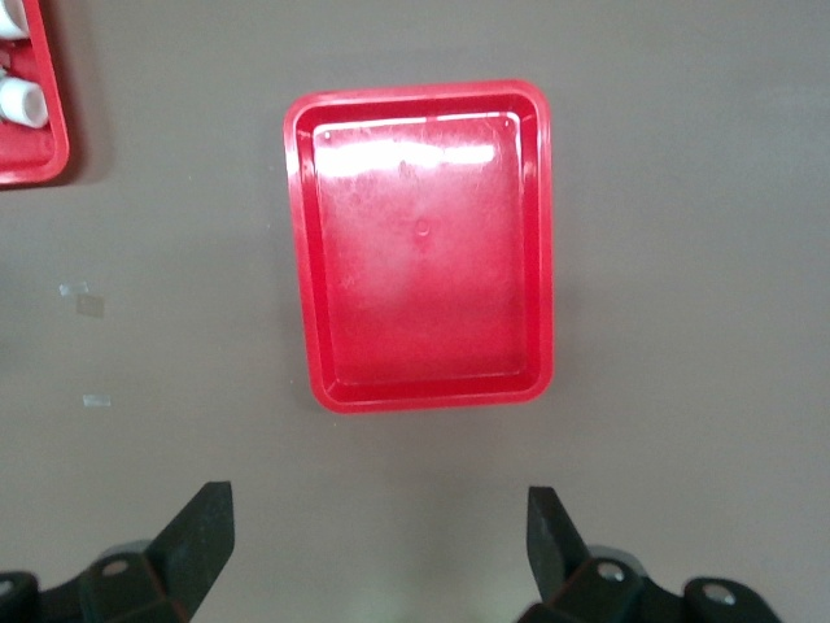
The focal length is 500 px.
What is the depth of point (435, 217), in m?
0.535
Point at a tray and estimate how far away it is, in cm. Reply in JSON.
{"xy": [422, 260], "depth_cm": 54.5}
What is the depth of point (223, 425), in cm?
58.4
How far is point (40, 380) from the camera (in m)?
0.570
